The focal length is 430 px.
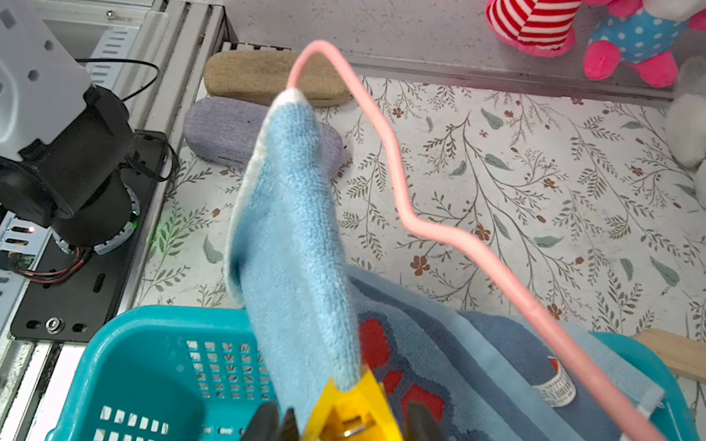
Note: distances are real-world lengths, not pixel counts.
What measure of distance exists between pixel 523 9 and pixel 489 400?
38.7 centimetres

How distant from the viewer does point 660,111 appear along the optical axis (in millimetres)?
550

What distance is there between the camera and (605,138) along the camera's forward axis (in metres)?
0.514

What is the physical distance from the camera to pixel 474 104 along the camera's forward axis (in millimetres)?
518

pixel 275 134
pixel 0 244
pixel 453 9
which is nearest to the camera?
pixel 275 134

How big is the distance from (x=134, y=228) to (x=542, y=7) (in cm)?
46.2

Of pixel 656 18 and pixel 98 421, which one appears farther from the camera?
pixel 656 18

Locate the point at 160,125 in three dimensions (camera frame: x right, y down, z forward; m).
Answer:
(-0.208, -0.097, 0.446)

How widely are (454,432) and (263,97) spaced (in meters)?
0.343

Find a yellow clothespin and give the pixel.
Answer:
(349, 434)

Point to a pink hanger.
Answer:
[403,209]

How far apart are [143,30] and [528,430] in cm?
55.8

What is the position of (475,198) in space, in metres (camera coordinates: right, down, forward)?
(0.128, -0.024, 0.453)

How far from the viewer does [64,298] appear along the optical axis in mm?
346

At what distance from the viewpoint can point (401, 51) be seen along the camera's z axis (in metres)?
0.604

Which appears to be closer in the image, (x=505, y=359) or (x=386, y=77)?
(x=505, y=359)

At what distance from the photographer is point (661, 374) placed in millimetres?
275

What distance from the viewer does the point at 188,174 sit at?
423mm

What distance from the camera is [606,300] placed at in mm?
415

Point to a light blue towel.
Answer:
[298,236]
